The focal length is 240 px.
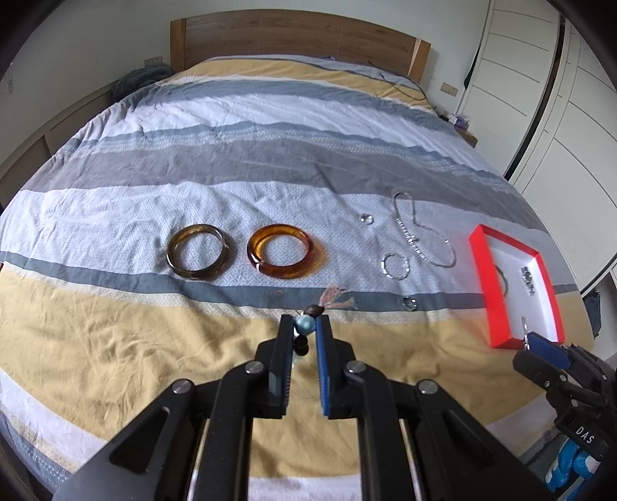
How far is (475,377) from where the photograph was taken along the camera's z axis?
19.8cm

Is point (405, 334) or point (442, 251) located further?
point (442, 251)

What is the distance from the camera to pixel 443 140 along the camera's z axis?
2.274ft

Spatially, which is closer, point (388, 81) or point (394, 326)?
point (394, 326)

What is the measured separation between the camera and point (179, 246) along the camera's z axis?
0.833 ft

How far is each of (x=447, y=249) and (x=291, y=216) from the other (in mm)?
236

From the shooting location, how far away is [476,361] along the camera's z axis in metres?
0.209

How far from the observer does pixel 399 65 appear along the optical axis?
116.9 centimetres

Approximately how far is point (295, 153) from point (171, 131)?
0.345m

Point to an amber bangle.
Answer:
(280,250)

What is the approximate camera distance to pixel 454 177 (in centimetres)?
47.0

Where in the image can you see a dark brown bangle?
[199,250]

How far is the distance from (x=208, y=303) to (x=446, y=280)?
0.964 feet

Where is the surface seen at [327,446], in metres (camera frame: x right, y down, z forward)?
(0.019, 0.156, 0.151)

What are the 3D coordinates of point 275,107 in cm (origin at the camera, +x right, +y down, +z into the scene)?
(-8.9, -44.4, 58.8)

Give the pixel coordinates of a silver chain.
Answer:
(420, 234)

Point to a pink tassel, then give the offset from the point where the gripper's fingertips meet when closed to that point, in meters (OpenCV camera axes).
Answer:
(304,322), offset (0.000, -0.002, -0.011)

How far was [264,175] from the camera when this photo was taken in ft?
1.160

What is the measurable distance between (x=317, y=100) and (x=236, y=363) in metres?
0.823

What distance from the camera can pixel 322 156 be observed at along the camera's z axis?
416 mm

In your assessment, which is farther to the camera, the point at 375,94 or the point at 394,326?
the point at 375,94
